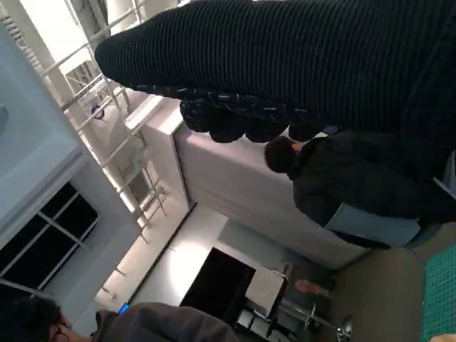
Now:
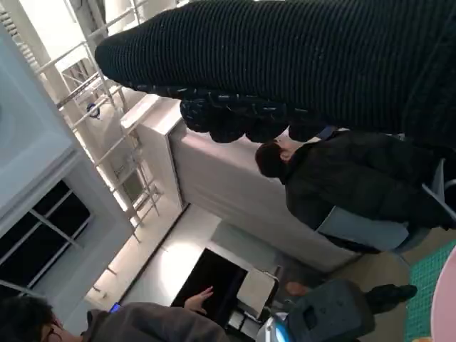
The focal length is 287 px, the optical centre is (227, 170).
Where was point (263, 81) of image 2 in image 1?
on the gripper
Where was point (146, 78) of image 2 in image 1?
on the gripper
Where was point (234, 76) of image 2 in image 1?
on the gripper
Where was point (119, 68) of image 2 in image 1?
on the gripper
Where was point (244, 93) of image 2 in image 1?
on the gripper
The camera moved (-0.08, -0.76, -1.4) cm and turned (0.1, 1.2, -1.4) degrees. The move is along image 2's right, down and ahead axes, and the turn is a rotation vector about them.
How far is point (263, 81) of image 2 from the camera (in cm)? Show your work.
In image 1: it moves with the camera, so can't triangulate
Depth ≈ 6.6 cm
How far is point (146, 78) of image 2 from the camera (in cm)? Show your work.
In image 1: it moves with the camera, so can't triangulate
Depth ≈ 7.8 cm
